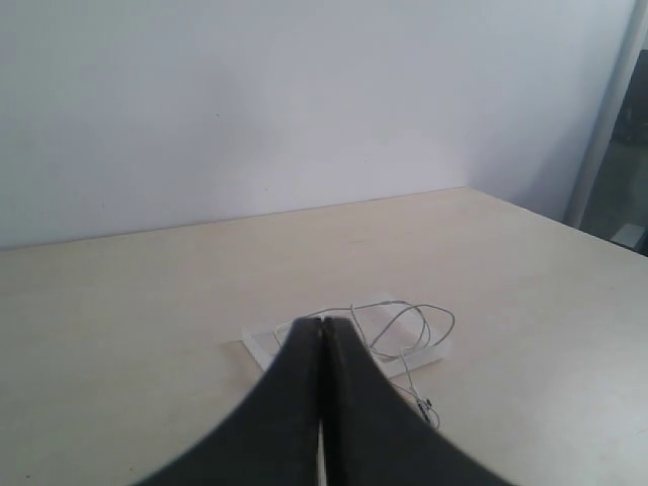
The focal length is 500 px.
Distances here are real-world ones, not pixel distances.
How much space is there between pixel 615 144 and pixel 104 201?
1.40 meters

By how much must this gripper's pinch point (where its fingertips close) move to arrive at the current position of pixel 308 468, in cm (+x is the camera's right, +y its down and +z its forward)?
(-0.3, -0.1, -5.8)

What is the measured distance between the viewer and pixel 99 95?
0.60m

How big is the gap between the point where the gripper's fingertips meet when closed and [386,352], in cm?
41.1

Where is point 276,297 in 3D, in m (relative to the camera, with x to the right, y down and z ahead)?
(-0.053, 0.091, 0.590)

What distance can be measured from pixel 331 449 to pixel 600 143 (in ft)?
5.10

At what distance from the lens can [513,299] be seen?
2.121 feet

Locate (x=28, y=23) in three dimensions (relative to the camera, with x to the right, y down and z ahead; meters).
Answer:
(-0.309, -0.207, 0.531)

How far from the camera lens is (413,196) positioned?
1.00 meters

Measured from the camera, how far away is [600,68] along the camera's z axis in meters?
1.31

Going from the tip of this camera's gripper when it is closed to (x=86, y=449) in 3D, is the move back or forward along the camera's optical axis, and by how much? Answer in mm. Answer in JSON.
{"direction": "forward", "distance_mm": 250}

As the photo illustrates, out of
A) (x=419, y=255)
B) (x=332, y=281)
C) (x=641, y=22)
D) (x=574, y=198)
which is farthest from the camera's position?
(x=574, y=198)

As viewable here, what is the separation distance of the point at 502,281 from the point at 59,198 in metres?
0.59

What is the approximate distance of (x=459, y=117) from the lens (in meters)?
1.02

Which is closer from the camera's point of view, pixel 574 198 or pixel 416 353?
pixel 416 353

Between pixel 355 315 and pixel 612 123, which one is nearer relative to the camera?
pixel 355 315

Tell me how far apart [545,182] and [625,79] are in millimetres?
349

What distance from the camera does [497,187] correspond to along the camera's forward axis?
121.4 centimetres

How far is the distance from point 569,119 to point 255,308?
109.2 cm

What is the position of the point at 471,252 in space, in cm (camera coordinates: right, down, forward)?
(23.0, 5.0, 76.9)

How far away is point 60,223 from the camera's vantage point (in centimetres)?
63.8

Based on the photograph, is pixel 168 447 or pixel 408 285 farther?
pixel 408 285

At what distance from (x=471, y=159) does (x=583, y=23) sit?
1.432 ft

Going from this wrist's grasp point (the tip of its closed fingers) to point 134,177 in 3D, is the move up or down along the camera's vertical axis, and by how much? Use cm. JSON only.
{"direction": "up", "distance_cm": 8.9}

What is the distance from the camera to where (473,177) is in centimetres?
113.5

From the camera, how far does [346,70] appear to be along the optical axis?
799 millimetres

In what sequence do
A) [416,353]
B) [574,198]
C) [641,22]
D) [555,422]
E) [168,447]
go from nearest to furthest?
[168,447], [555,422], [416,353], [641,22], [574,198]
